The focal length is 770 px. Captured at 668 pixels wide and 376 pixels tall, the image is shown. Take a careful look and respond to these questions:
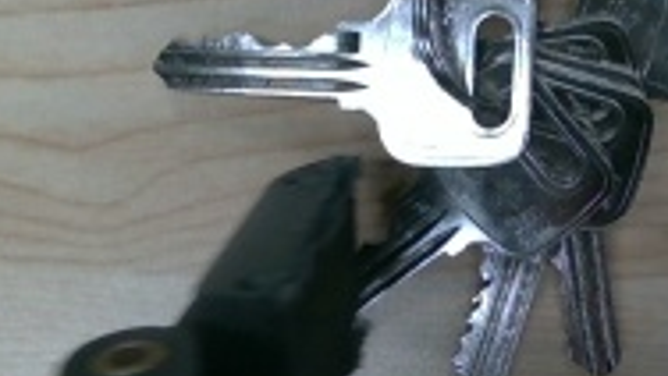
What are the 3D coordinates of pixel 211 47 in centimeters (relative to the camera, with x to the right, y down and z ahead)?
(-1.6, -1.9, 10.7)

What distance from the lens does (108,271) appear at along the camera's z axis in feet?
0.399

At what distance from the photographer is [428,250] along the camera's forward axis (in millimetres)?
101

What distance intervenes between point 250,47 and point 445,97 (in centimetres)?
3.3

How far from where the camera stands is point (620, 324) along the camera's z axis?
10.8 cm

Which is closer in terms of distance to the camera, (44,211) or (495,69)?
(495,69)

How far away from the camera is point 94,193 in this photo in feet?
0.389

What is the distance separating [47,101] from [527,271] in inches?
2.79

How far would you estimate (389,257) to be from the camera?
9.9 centimetres

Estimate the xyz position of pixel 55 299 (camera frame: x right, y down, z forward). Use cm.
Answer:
(-4.0, 1.7, 12.5)

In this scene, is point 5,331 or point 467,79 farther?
point 5,331

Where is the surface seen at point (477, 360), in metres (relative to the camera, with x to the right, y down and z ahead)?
(0.021, 0.025, 0.111)

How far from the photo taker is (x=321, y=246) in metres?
0.078

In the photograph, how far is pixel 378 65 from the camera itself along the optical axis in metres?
0.095

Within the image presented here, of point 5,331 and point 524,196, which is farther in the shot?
point 5,331

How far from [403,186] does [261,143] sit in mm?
21

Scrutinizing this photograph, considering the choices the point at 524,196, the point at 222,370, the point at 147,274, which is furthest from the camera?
the point at 147,274

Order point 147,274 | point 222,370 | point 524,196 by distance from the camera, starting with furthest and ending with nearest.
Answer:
point 147,274 → point 524,196 → point 222,370

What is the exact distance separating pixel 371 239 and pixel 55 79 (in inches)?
1.94

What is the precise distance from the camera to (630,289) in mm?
106

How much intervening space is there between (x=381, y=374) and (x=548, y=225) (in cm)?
3.9

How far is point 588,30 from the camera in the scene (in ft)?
0.274
